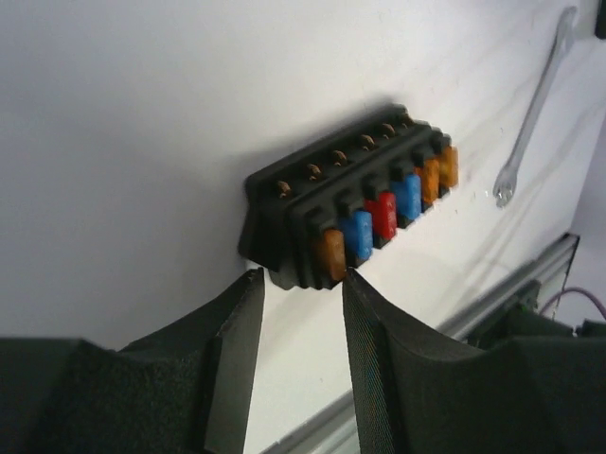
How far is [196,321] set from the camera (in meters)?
0.092

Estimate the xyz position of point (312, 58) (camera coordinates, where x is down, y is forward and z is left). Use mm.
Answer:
(-66, 143, -4)

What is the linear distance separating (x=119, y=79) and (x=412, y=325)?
0.330 feet

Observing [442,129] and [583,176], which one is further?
[583,176]

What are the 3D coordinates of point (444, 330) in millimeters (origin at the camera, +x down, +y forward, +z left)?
(93, 336, -129)

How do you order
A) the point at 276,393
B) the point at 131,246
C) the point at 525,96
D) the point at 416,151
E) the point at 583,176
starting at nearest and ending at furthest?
1. the point at 131,246
2. the point at 416,151
3. the point at 276,393
4. the point at 525,96
5. the point at 583,176

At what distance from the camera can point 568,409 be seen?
0.031m

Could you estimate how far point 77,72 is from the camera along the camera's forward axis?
9.4cm

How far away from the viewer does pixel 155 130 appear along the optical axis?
11.1 centimetres

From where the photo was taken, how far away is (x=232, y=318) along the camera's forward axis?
93 millimetres

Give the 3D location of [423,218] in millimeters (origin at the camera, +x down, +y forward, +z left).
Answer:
(-6, 241, -79)

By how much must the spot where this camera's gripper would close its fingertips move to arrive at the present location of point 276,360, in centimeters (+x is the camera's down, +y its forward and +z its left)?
(4.7, 3.2, 0.7)

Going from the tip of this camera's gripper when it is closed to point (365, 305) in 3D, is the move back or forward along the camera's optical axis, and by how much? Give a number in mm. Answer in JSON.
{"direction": "back", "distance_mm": 47}

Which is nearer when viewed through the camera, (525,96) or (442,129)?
(442,129)

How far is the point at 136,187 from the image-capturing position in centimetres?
11.2

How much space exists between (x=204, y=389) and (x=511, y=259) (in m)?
0.424

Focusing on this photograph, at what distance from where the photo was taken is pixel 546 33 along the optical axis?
0.292 m

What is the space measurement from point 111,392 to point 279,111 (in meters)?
0.118

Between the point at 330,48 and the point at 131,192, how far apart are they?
95 millimetres

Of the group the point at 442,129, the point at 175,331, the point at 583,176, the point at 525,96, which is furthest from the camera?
the point at 583,176

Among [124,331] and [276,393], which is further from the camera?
[276,393]

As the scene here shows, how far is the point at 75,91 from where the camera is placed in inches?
3.73

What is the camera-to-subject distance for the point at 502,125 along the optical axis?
284 mm

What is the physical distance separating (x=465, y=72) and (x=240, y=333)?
0.210 m

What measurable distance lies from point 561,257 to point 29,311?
2.277ft

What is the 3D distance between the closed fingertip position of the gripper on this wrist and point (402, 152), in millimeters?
69

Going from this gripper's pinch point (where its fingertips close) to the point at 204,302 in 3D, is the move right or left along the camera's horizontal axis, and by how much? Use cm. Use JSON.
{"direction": "left", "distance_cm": 3.2}
